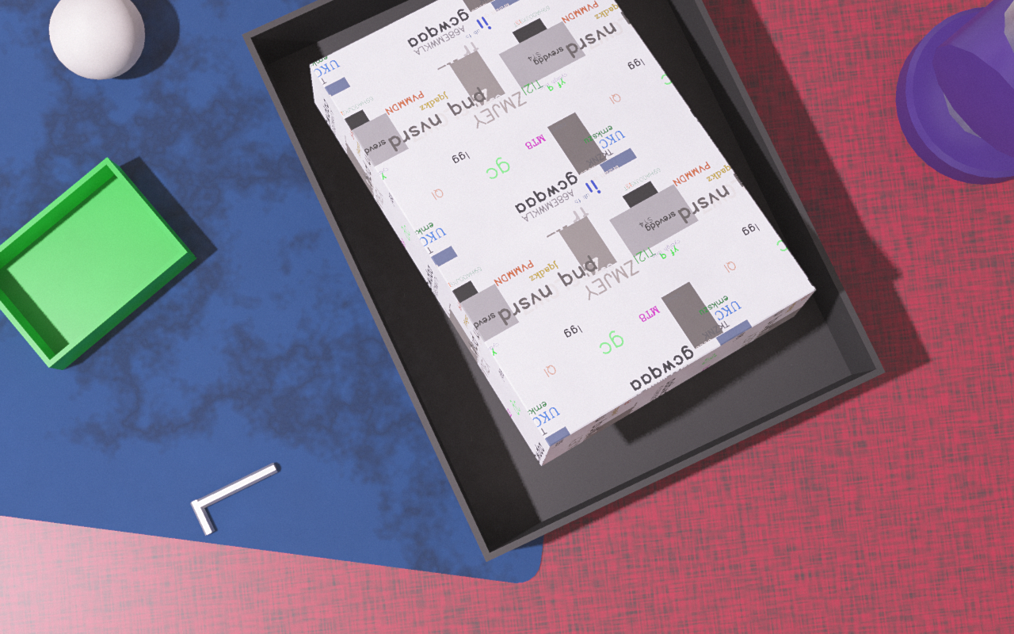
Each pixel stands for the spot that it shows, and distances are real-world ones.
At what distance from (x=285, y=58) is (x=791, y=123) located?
379 mm

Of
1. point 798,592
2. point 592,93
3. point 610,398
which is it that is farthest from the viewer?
point 798,592

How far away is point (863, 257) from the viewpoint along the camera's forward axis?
108.5 cm

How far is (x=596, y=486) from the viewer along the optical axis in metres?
1.065

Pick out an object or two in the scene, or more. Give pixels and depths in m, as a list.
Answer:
- hex key [227,492]: 1.060 m
- ball [97,36]: 1.032 m

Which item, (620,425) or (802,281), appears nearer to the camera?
(802,281)

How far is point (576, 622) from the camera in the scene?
3.478 feet

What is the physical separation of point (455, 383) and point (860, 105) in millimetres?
366

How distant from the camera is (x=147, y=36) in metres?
1.098

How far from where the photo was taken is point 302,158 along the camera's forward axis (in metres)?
1.013

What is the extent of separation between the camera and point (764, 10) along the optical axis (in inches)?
43.40

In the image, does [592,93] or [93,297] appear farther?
[93,297]

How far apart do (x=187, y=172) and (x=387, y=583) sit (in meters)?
0.336

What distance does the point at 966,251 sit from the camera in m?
1.086

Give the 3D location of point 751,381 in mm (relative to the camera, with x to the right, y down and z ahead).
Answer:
(178, 47, 1073)

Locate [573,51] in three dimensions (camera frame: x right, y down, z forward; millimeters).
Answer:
(45, -179, 990)

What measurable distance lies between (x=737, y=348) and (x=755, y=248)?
7.2 centimetres

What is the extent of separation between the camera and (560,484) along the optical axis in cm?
106.5
